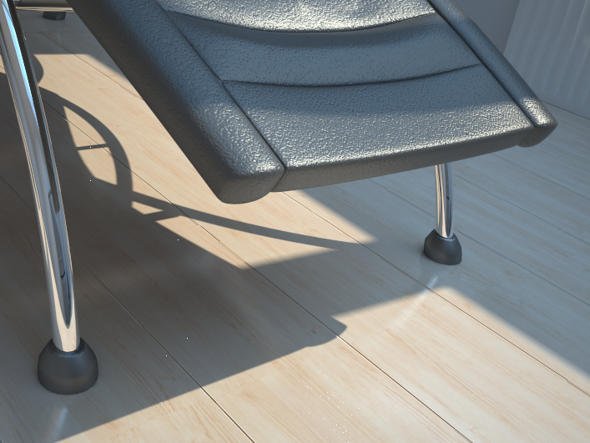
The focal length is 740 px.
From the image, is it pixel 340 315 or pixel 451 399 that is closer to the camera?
pixel 451 399

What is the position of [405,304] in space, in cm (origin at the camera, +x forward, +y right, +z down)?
(124, 18, 14)

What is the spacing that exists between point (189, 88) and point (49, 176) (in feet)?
0.74

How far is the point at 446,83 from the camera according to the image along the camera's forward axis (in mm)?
1064

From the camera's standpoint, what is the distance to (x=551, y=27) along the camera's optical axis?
258 centimetres

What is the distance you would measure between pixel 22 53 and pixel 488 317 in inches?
32.8

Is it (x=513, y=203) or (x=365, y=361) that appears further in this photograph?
(x=513, y=203)

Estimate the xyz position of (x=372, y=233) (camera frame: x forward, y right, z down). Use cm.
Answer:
(145, 15, 2)

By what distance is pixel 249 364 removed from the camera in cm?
102

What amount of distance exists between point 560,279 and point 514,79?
47 cm

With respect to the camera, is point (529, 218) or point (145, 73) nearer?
point (145, 73)

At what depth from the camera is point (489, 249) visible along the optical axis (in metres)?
1.49

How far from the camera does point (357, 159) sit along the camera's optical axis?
0.84 metres

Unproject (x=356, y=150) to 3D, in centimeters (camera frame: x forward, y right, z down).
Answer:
(85, 7, -8)

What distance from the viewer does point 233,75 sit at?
32.9 inches

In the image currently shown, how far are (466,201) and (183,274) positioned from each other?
0.76 metres

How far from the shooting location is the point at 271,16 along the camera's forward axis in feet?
3.31

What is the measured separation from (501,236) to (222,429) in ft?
2.82

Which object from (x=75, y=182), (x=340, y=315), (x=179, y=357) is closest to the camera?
(x=179, y=357)

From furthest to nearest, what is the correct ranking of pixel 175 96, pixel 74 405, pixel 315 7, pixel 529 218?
pixel 529 218 > pixel 315 7 > pixel 74 405 > pixel 175 96

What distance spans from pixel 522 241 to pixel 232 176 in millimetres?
980

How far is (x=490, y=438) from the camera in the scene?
3.20 feet

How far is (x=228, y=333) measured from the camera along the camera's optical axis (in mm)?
1075
